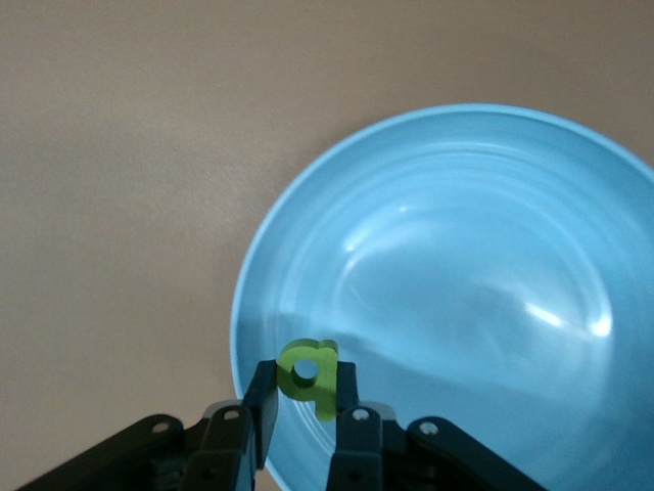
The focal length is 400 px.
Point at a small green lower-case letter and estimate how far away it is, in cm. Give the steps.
Location: (319, 389)
Edge pixels: (277, 378), (336, 380)
Size in the image = sqrt((336 - 277)^2 + (380 - 378)^2) = 59 px
Actual size ≈ 2.2 cm
Depth = focal length * actual size / size in the image = 400 * 2.2 / 59 = 14.9 cm
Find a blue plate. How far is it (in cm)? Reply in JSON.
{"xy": [466, 244], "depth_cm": 18.2}
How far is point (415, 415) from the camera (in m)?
0.18
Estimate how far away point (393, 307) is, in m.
0.19
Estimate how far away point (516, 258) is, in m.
0.18
